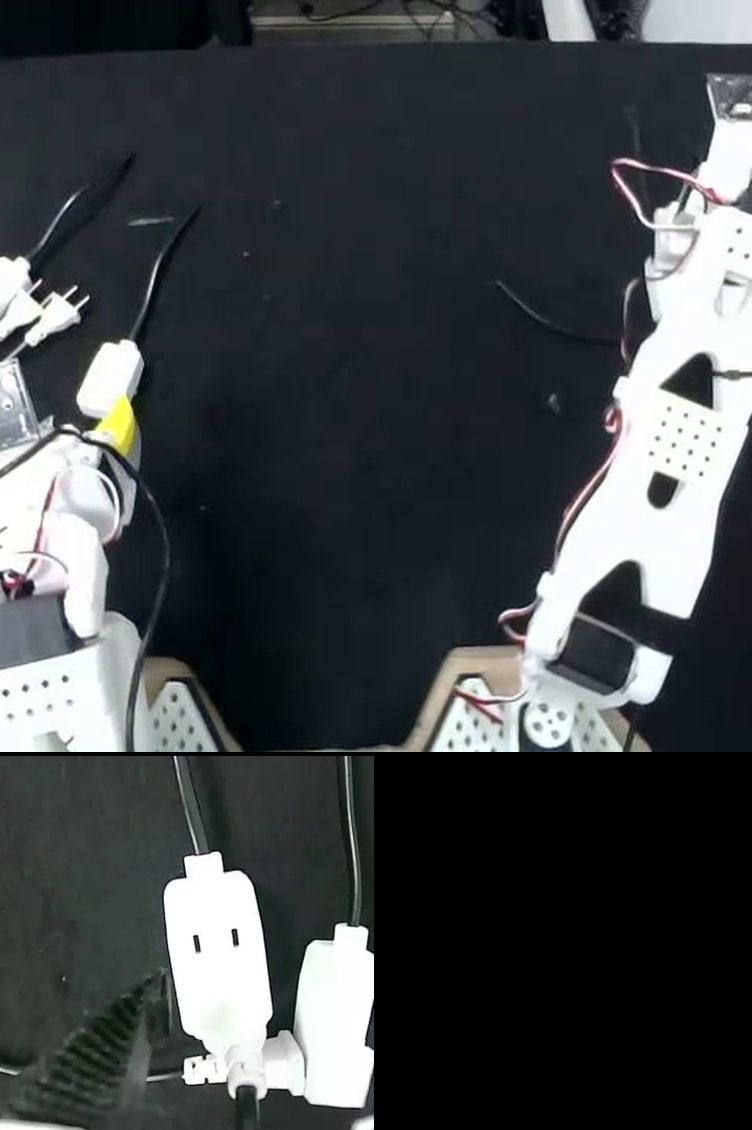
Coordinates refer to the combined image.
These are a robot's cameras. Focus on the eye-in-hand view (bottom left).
Side to side, the width of the white outlet at pixel (216, 954) is about 0.028 m.
The white outlet at pixel (216, 954) has a depth from the camera of 0.139 m.
Physically, the white outlet at pixel (216, 954) is about 0.058 m in length.
